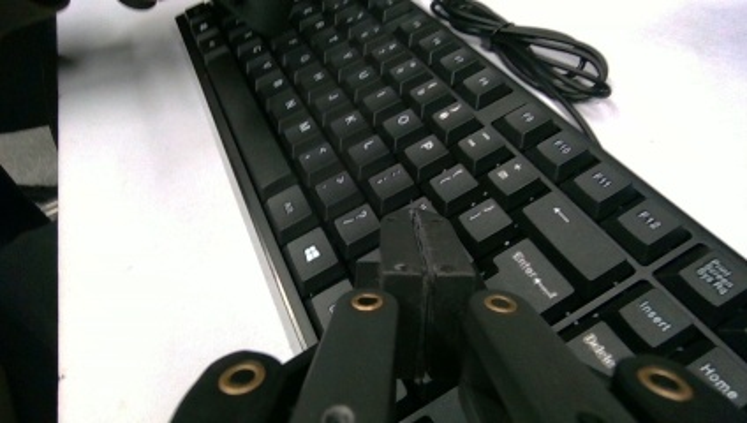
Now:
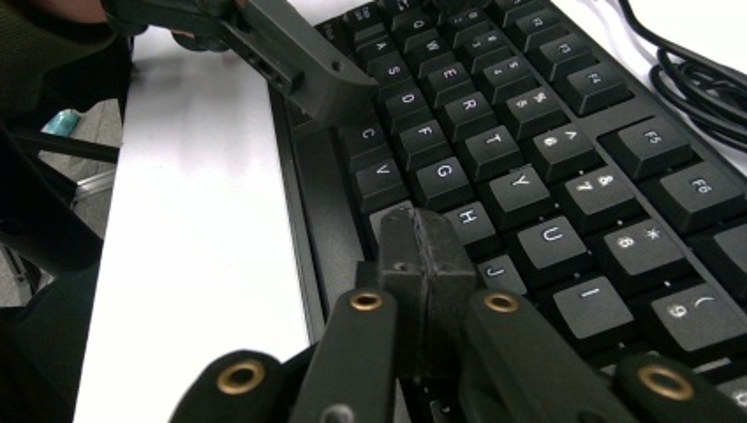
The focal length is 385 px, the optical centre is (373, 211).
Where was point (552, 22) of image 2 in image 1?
out of view
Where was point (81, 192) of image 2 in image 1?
out of view
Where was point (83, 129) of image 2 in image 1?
out of view
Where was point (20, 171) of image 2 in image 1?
out of view
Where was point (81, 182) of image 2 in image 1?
out of view
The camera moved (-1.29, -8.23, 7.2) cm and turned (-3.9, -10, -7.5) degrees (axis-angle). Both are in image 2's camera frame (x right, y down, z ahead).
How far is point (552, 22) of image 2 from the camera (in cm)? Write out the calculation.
Same point in image 1: out of view, so can't triangulate
Depth by eye ~ 14.8 cm
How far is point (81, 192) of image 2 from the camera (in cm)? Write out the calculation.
Same point in image 1: out of view, so can't triangulate
Depth by eye ~ 122.4 cm
